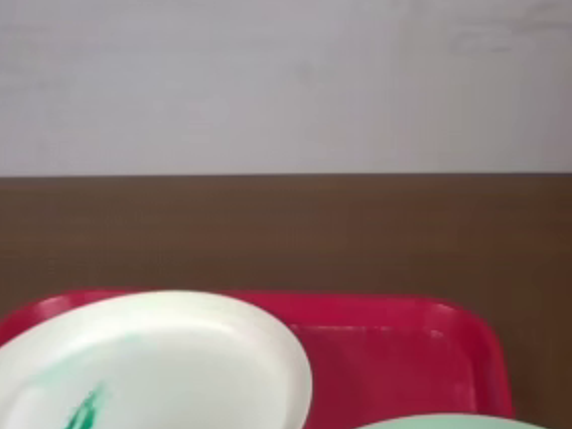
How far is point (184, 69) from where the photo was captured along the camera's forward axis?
61.0 cm

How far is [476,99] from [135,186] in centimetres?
32.7

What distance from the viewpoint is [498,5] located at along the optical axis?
550 mm

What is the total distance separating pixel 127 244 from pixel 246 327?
179 millimetres

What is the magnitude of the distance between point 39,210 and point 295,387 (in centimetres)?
35.9

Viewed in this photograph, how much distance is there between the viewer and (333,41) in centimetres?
58.1

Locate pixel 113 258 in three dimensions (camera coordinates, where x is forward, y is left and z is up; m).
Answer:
(0.512, 0.133, -0.035)

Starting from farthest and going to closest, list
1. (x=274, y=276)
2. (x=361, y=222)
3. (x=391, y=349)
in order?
1. (x=361, y=222)
2. (x=274, y=276)
3. (x=391, y=349)

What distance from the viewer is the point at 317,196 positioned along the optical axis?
23.26 inches

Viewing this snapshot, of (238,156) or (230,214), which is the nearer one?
(230,214)

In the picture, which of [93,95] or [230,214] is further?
[93,95]

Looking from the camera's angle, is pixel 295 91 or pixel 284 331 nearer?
pixel 284 331

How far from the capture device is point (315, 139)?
2.044 feet

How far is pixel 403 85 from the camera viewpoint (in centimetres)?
59.0

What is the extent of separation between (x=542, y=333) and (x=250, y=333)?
0.178 m

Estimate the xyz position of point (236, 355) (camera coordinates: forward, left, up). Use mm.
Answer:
(380, 28, -83)

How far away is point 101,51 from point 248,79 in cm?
13.7

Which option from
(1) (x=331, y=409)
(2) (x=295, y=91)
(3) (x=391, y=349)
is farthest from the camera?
(2) (x=295, y=91)

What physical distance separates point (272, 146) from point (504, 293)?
0.920 ft

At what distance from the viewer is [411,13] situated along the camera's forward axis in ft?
1.842

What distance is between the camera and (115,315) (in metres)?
0.407

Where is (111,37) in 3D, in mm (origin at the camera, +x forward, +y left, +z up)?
(606, 157, 159)

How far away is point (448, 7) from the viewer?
55.6 centimetres
